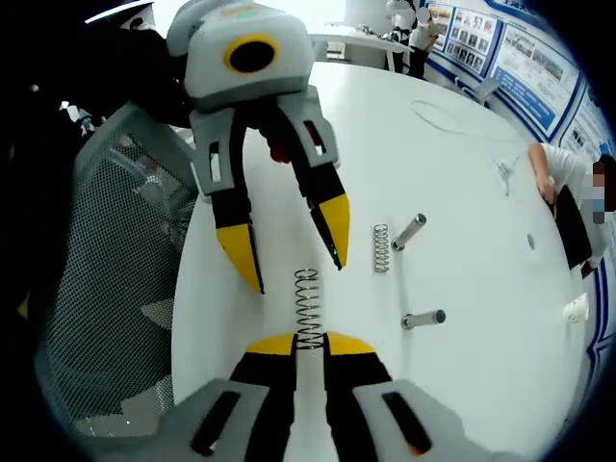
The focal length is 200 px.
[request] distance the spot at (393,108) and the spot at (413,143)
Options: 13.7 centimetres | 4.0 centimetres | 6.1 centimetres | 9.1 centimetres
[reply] 13.7 centimetres
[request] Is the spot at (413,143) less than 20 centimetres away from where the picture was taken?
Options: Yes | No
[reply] No
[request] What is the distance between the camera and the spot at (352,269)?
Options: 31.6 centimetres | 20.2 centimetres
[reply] 20.2 centimetres
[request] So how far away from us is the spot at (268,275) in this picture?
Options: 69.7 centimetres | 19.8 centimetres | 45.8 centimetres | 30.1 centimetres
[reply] 19.8 centimetres
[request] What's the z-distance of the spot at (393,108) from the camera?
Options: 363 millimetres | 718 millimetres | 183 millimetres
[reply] 363 millimetres
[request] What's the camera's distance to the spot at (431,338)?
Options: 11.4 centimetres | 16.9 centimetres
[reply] 16.9 centimetres
